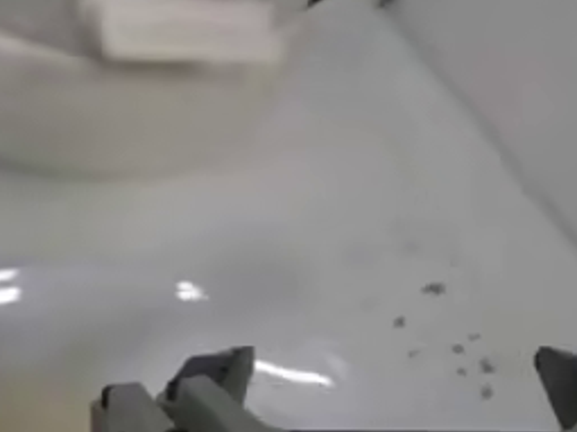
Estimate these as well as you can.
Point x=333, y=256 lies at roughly 40 centimetres from the camera.
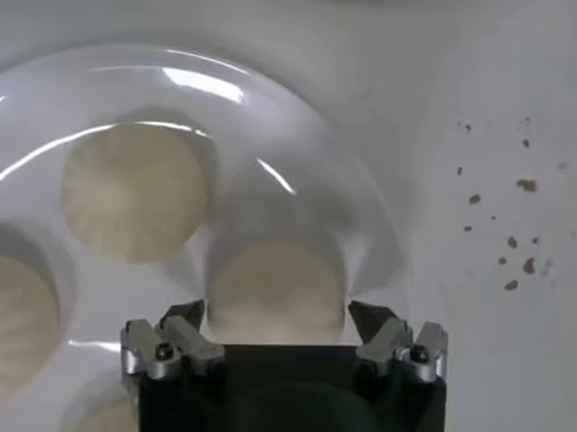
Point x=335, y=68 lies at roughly 26 centimetres from the camera.
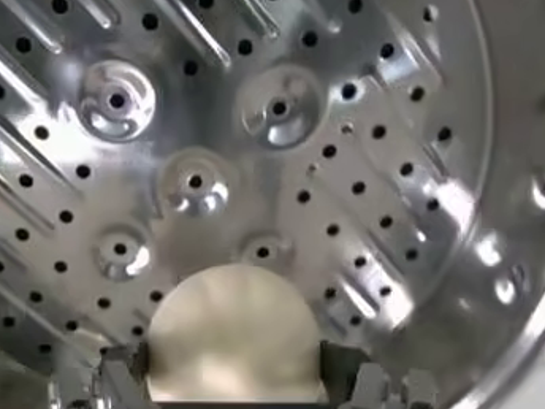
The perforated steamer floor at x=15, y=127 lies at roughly 22 centimetres from the camera.
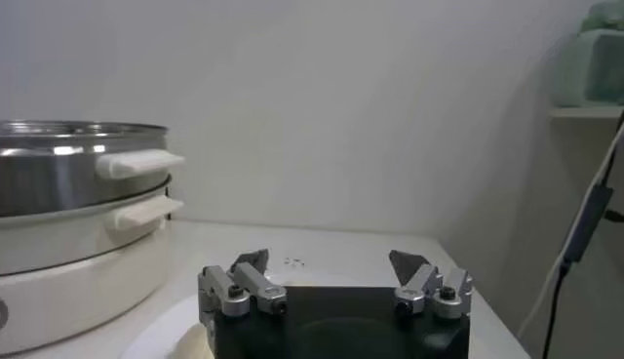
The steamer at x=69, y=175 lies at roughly 30 centimetres from the camera.
